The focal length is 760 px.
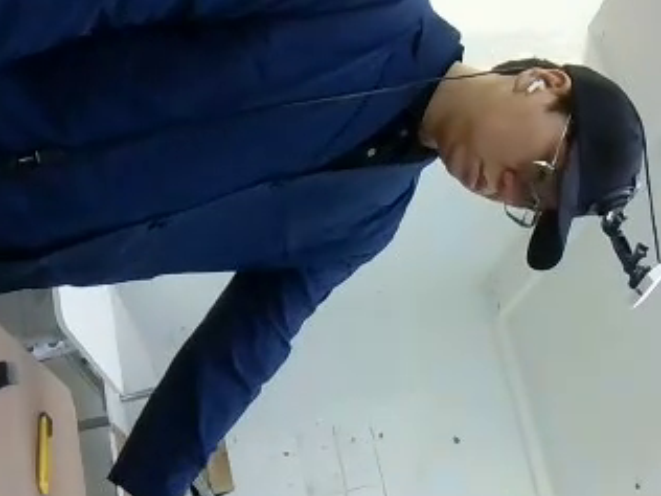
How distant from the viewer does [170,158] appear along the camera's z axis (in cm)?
76.9

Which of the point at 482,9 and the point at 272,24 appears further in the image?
the point at 482,9

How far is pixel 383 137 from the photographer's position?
2.728ft

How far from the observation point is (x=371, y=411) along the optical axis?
3488 millimetres

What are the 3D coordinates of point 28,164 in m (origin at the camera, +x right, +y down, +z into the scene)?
(-0.316, -0.094, 0.758)

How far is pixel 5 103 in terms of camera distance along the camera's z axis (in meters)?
0.711

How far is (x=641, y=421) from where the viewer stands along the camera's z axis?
2730 mm

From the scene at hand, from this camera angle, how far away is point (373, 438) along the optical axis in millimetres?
3419

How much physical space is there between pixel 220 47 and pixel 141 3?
0.089 meters

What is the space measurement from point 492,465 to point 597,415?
0.590 metres

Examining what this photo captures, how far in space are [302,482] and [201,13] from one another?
290.1cm

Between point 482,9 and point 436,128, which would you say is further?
point 482,9

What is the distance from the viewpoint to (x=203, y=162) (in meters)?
0.775

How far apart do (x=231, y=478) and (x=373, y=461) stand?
0.653 meters

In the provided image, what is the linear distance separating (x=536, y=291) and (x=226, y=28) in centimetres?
309.9

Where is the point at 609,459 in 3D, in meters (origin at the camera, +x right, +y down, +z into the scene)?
(1.180, 0.850, 2.943)

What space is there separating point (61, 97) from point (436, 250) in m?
3.071

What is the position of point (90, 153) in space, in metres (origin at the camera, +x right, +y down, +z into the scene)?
(-0.246, -0.101, 0.758)

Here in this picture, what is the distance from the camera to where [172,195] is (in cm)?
79.5

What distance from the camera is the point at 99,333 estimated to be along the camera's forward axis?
6.037 feet
